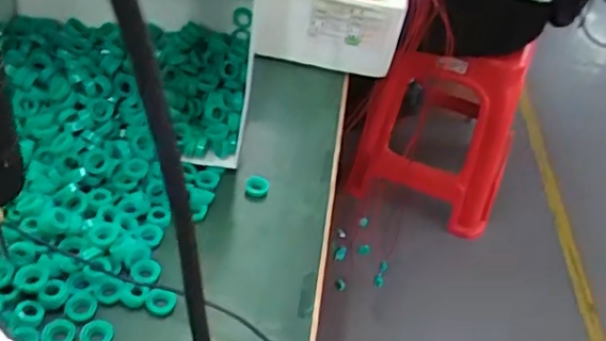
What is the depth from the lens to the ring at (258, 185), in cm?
57.4
